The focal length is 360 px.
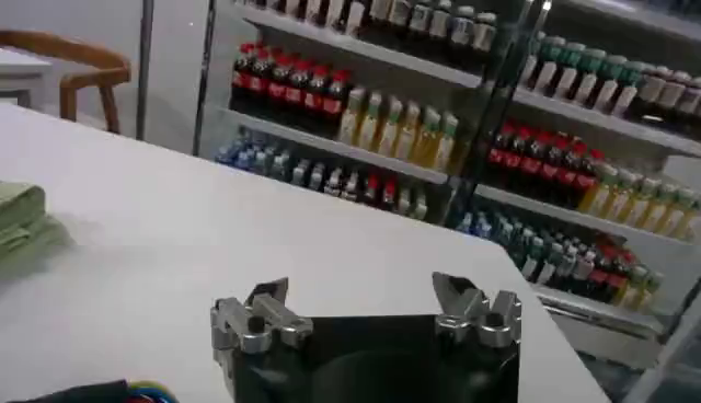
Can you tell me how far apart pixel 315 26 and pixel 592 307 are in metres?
1.50

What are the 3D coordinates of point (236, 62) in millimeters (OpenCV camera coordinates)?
(-427, -523, 1297)

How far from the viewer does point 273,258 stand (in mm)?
428

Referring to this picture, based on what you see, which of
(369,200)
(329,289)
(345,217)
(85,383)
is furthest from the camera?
(369,200)

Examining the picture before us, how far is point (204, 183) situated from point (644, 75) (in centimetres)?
146.5

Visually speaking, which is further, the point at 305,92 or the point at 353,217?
the point at 305,92

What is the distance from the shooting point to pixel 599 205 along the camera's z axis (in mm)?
1373

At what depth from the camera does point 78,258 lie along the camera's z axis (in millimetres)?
338

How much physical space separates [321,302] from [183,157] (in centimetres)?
41.2

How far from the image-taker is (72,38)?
1.87m

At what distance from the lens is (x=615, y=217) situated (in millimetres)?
1386

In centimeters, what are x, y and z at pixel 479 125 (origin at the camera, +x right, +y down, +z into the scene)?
(40.9, -27.3, 119.1)

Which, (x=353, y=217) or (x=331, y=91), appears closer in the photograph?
(x=353, y=217)

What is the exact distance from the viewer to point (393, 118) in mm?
1315

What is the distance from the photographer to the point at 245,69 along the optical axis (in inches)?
51.21

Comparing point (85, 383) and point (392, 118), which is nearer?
point (85, 383)

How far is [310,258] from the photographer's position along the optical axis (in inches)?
17.76

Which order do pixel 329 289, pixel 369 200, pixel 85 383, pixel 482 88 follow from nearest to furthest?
1. pixel 85 383
2. pixel 329 289
3. pixel 482 88
4. pixel 369 200

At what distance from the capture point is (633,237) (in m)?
1.38

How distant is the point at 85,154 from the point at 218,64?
4.930ft

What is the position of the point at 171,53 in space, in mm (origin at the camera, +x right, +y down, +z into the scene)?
(-940, -795, 1843)

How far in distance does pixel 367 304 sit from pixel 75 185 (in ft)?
1.30

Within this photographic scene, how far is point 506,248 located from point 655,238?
551mm
